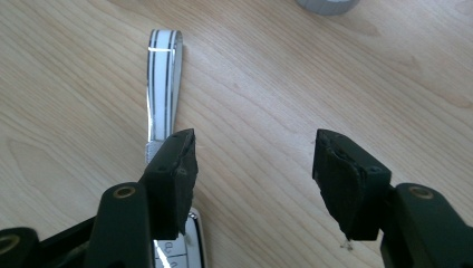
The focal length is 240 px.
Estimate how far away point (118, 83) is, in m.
0.164
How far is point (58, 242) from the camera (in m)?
0.060
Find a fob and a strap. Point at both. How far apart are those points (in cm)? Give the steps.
Fob: at (180, 248), depth ≈ 14.0 cm
Strap: at (161, 84), depth ≈ 14.6 cm
Difference across the image ≈ 9.7 cm
Depth difference = 14.6 - 14.0 = 0.6 cm
Total distance = √(difference across the image² + depth difference²) = √(9.7² + 0.6²) = 9.7 cm
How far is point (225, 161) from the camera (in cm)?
16.3
